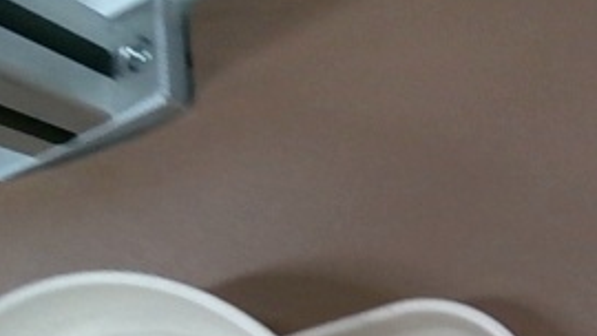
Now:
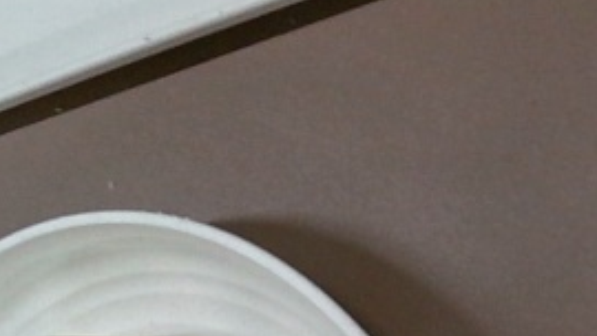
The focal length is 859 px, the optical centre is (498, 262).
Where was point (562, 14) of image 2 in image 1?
out of view
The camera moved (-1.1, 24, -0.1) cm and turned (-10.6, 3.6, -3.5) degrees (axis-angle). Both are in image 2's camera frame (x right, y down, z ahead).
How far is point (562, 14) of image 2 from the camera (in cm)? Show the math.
In image 1: out of view, so can't triangulate
Depth ≈ 19.0 cm
